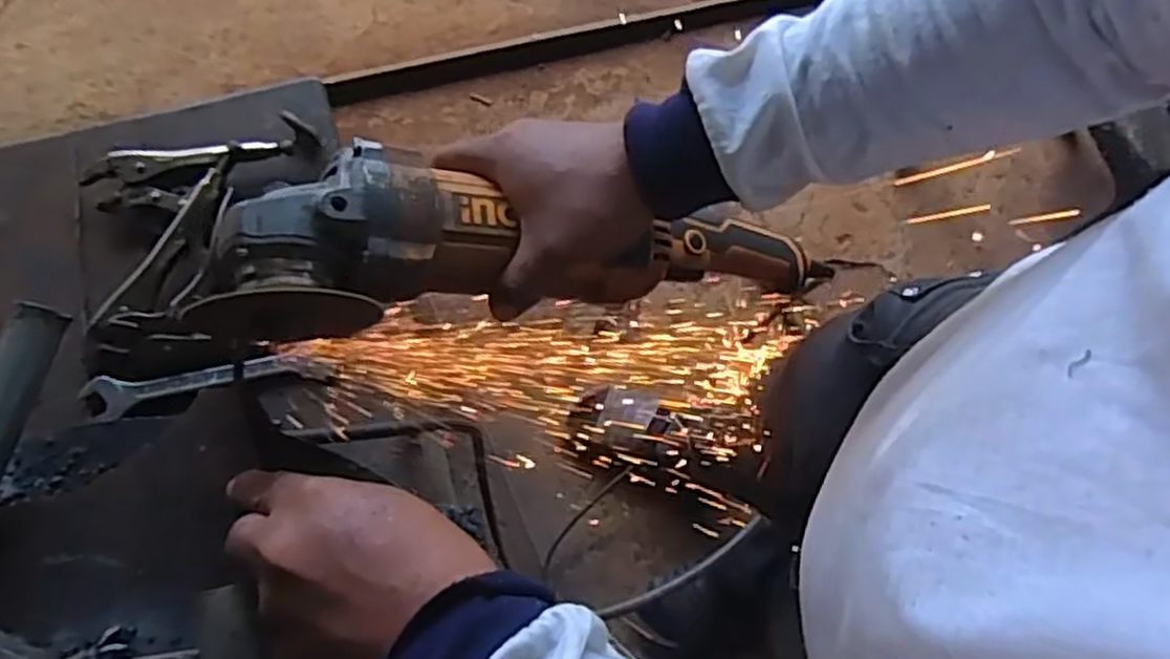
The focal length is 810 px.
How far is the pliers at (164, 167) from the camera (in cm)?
72.7
